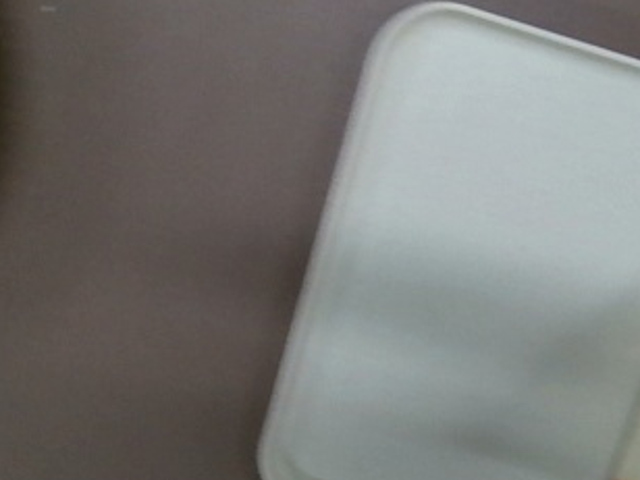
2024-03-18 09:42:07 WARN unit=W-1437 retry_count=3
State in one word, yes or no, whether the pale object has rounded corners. Yes
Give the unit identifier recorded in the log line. Unit W-1437
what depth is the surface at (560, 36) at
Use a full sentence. The surface at (560, 36) is at a depth of 37.0 cm.
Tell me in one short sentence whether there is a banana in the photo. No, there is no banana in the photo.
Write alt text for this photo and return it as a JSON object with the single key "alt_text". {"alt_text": "A blurry close-up of a pale, tray-like object with rounded corners on a plain brownish-grey surface."}
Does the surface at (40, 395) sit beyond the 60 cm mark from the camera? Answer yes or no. No
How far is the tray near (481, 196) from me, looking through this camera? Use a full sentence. The tray near (481, 196) sits 38.7 cm from the camera.
